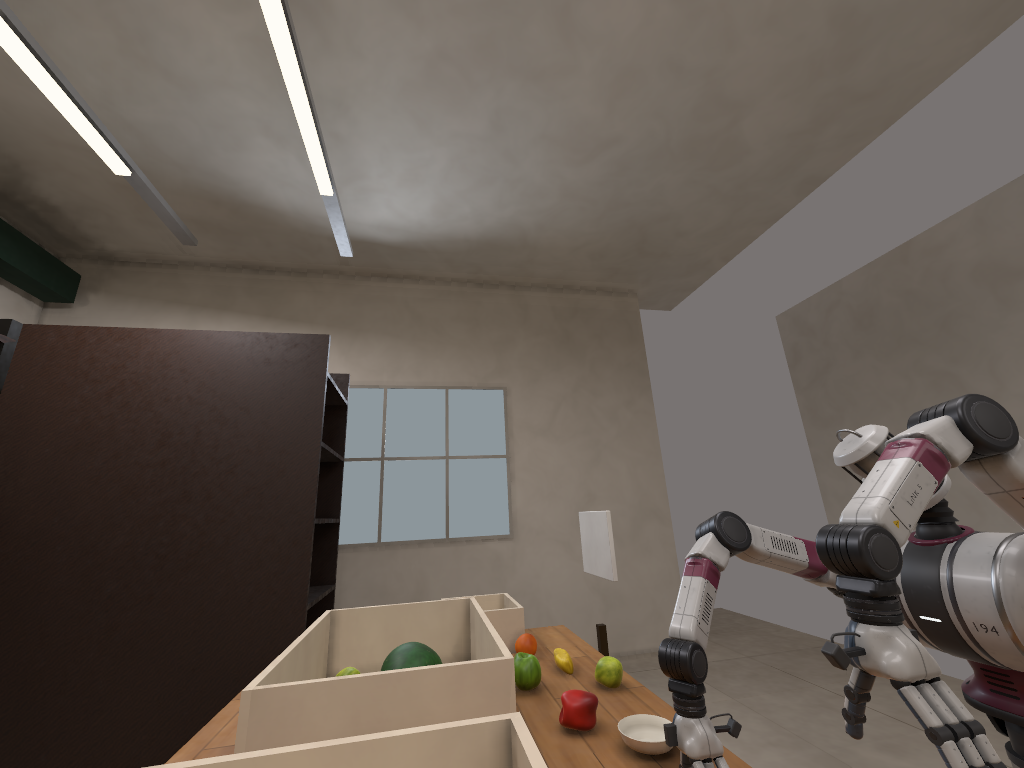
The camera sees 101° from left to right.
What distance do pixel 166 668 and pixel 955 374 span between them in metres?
6.486

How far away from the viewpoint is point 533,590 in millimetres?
3897

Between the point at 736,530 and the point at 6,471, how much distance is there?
3.741 meters

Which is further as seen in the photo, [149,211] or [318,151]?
[149,211]

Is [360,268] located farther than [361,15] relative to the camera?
Yes

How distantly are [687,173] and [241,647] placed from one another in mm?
4415

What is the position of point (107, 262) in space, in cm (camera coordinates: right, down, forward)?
(-386.0, -115.9, 402.0)

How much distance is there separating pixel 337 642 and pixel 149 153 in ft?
11.237

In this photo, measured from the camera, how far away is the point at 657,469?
4.503 meters

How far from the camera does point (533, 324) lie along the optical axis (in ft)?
15.521

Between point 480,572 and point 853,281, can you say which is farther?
point 853,281

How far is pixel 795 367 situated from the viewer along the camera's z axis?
5657mm

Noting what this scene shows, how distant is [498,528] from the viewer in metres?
3.990

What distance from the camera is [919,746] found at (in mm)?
2263

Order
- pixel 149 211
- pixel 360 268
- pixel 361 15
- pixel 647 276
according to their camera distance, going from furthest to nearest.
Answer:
pixel 647 276, pixel 360 268, pixel 149 211, pixel 361 15

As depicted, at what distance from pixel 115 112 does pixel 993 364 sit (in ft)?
22.752

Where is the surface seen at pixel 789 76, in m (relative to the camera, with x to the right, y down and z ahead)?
(1.719, -1.904, 2.609)

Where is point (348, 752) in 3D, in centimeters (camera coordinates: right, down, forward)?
(-25.9, 58.4, 66.8)

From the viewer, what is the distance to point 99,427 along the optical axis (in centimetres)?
259.0

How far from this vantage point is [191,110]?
263.3 centimetres

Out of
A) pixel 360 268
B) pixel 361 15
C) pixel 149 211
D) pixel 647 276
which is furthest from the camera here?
pixel 647 276

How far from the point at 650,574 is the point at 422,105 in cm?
438.5

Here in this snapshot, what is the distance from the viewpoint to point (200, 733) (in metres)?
1.291
